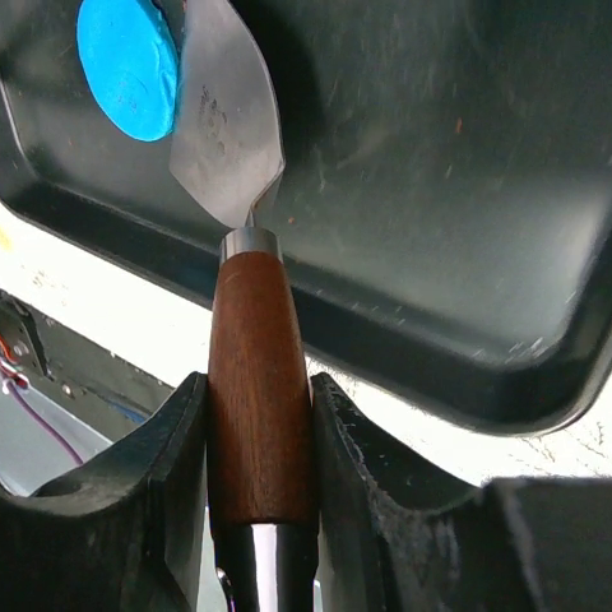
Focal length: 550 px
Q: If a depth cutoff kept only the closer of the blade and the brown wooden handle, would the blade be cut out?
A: yes
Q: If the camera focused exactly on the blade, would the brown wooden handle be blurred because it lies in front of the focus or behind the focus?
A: in front of the focus
